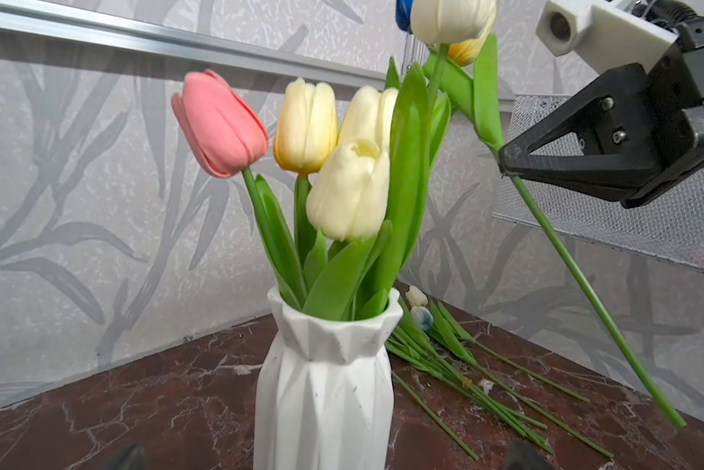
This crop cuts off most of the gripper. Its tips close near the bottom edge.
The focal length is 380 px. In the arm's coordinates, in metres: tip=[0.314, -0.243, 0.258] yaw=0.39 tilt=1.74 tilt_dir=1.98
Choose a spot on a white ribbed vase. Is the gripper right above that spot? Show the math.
White ribbed vase: pixel (321, 439)
Going straight down, the gripper lands: below the image
Error right in the image ≈ 0.005 m
Error up in the image ≈ 0.073 m
Image right, in the arm's axes = (cos(yaw), sin(yaw)) = (cos(0.39), sin(0.39)) = (0.925, 0.380)
Image up, in the arm's axes = (-sin(yaw), cos(yaw)) = (-0.380, 0.925)
Move = error right · image right + error up · image up = 0.005 · (0.925, 0.380) + 0.073 · (-0.380, 0.925) = (-0.023, 0.069) m
New position = tip + move = (0.314, -0.243) + (-0.023, 0.069) = (0.291, -0.174) m
Length of the move = √((-0.023)² + 0.069²) = 0.073 m
Lined up (within 0.02 m)? 0.073 ≥ 0.02, so no
